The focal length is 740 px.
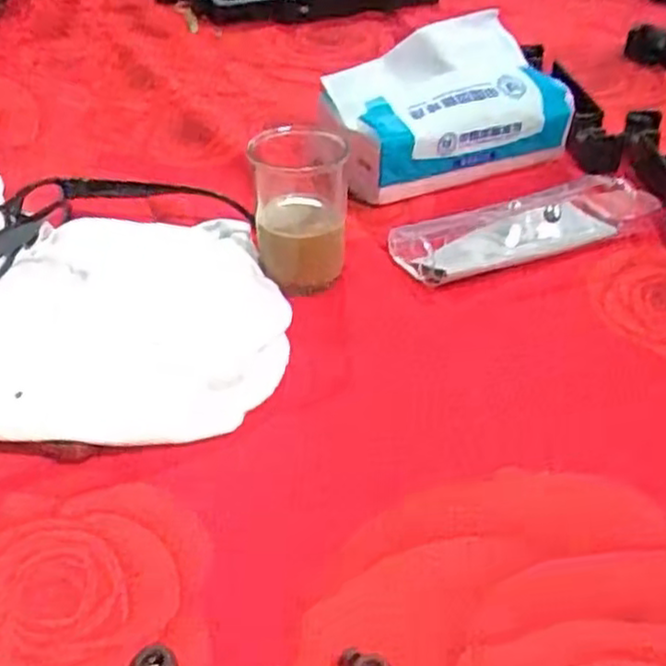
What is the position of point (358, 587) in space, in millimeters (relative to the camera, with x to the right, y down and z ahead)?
(10, 95, 275)

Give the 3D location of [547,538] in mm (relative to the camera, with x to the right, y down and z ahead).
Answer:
(83, 80, 289)

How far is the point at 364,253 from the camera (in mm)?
442

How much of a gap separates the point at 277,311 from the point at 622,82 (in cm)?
40.5

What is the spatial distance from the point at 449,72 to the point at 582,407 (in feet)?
0.835

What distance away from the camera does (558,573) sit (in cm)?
27.8

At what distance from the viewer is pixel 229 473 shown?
1.024 feet

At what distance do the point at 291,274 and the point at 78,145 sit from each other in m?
0.297

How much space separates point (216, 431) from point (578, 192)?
0.279 meters

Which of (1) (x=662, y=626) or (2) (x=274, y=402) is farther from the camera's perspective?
(2) (x=274, y=402)

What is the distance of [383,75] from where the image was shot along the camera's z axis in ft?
1.575

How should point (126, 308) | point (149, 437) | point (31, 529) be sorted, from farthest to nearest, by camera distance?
point (126, 308) → point (149, 437) → point (31, 529)

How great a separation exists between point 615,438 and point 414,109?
9.80 inches

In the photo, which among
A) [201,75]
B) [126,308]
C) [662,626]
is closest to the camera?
[662,626]

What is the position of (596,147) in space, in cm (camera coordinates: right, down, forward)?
(18.3, -12.8, 51.5)

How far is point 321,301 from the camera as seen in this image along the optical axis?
0.407 metres

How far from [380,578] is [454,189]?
0.978 ft

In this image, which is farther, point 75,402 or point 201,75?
point 201,75

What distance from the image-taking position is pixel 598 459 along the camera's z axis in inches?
12.42

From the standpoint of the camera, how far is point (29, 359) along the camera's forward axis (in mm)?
338

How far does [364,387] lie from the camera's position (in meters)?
0.354

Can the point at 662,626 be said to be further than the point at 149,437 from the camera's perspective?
No

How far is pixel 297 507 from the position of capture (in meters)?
0.301
